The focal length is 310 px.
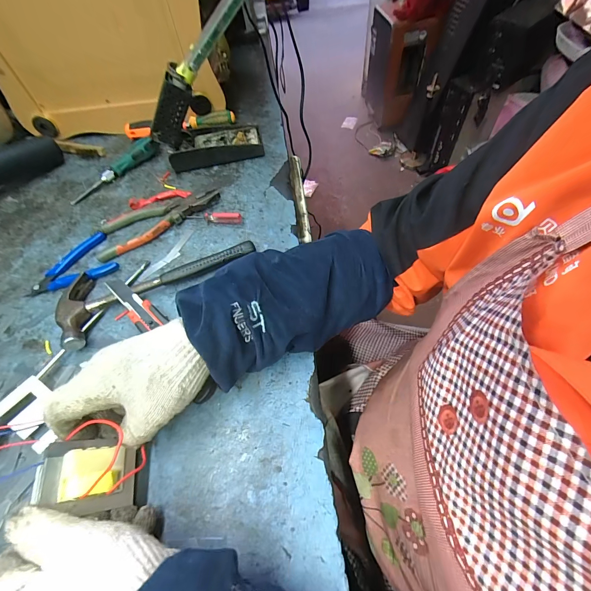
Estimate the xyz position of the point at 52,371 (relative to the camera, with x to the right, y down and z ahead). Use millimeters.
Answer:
(-284, 89, 363)

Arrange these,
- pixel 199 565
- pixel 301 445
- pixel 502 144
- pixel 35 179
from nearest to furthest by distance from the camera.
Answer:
pixel 199 565, pixel 502 144, pixel 301 445, pixel 35 179

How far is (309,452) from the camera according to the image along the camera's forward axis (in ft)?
0.98

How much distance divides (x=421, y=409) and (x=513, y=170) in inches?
7.03

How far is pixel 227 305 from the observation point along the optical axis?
0.28m

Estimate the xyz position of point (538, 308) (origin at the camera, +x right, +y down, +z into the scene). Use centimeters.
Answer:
(14.3, 0.8, 18.4)

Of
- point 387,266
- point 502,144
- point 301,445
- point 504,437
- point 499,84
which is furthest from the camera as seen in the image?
point 499,84

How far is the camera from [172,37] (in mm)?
499

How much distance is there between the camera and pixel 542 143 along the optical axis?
7.87 inches

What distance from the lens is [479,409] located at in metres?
0.17

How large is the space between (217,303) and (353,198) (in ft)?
5.06

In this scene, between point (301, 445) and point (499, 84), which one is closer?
point (301, 445)

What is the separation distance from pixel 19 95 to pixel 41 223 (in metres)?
0.26

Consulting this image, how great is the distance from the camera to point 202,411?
12.84 inches

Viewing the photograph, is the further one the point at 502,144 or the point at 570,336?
the point at 502,144

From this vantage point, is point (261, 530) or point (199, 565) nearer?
point (199, 565)

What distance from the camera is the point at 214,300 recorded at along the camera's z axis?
277mm

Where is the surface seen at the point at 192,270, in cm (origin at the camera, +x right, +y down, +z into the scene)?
(-13.4, -3.2, 40.4)

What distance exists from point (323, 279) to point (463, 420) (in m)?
0.17

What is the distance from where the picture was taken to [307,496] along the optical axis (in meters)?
0.28

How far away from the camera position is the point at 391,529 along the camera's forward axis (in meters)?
0.29

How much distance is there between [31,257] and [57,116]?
32.6cm

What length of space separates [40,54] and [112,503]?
70.4 centimetres
